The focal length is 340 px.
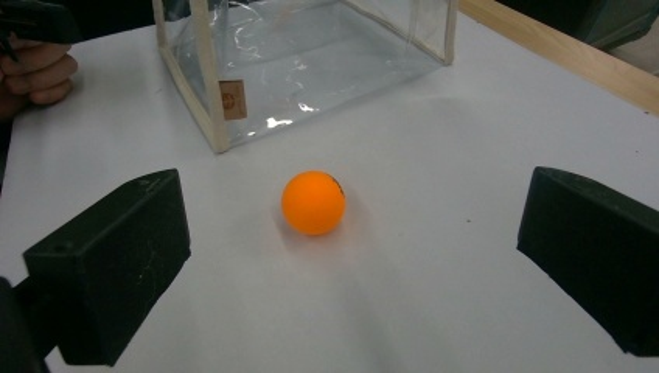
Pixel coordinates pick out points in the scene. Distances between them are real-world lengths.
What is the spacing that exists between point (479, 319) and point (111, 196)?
0.183 metres

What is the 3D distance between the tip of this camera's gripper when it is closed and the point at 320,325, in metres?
0.102

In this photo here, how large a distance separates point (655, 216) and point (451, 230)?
159 mm

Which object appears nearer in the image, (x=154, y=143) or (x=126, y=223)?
(x=126, y=223)

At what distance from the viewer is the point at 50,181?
26.6 centimetres

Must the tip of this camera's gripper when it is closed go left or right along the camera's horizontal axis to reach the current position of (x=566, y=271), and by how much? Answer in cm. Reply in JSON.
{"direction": "right", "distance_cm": 4.5}

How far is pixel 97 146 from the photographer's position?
28.9cm

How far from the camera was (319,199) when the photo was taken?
0.198 m

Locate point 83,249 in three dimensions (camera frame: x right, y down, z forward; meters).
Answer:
(-0.040, 0.010, 0.055)

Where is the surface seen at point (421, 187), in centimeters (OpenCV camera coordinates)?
(6.7, 0.1, 24.4)

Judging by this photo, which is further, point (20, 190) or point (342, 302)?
point (20, 190)

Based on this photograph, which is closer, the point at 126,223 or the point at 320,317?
the point at 126,223

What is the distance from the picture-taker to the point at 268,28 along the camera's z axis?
411 millimetres

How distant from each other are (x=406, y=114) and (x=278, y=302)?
192 millimetres

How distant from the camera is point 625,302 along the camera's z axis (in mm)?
65

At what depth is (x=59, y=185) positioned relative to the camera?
0.262m

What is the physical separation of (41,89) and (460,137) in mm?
382

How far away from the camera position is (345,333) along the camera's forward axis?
18.2 centimetres

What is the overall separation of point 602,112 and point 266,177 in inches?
11.28

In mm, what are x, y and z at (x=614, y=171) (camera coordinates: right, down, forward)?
(208, -11, 244)

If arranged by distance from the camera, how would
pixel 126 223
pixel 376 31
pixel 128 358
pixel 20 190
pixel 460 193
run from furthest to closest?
1. pixel 376 31
2. pixel 20 190
3. pixel 460 193
4. pixel 128 358
5. pixel 126 223

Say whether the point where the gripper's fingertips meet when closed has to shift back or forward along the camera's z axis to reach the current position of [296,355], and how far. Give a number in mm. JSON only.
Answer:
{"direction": "forward", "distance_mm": 64}

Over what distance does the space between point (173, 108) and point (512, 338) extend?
0.323 metres

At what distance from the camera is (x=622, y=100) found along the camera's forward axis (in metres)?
0.294

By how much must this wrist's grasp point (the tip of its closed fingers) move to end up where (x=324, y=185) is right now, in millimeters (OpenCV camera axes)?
(-12, -7, 89)

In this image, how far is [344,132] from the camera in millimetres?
286

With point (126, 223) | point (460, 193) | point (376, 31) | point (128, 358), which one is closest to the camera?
point (126, 223)
